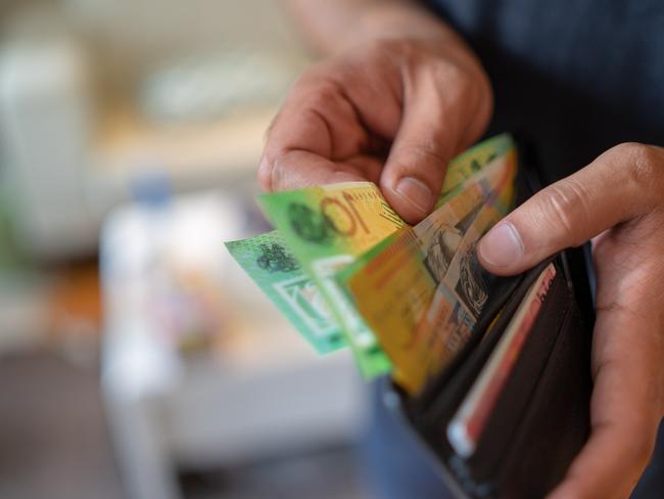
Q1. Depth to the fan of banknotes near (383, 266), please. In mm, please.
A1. 414 mm.

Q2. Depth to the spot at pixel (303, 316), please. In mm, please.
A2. 441 mm.

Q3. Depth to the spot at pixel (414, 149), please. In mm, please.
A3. 515 mm.

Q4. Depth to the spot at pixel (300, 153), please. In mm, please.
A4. 510 mm.

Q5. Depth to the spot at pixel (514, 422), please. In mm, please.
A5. 403 mm.

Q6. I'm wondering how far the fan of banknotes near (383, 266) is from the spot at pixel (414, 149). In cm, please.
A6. 11.4 cm or so.

